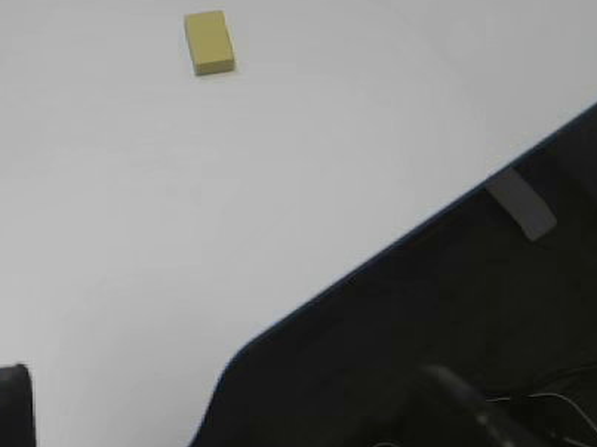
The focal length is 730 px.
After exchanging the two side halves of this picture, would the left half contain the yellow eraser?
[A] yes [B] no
[B] no
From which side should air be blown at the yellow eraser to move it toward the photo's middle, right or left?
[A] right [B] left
[B] left
